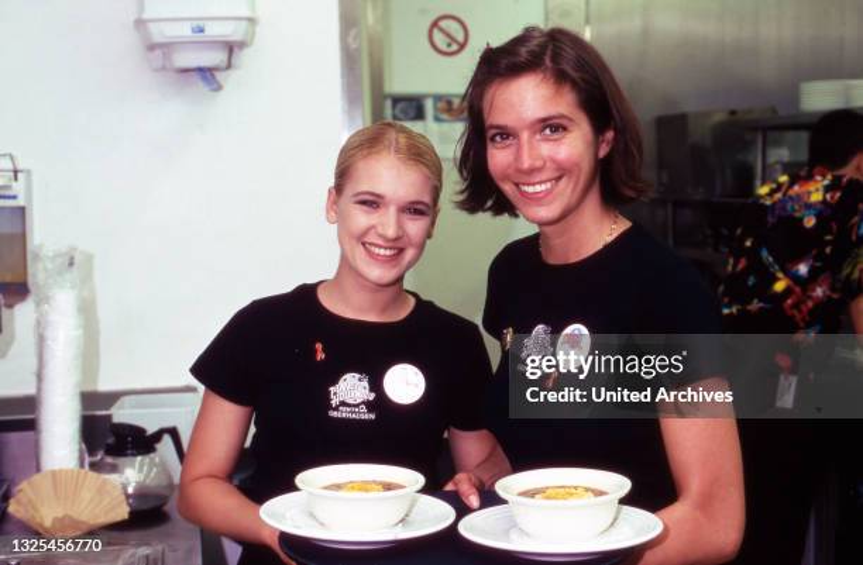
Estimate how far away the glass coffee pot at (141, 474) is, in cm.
175.7
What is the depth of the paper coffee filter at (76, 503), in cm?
156.2
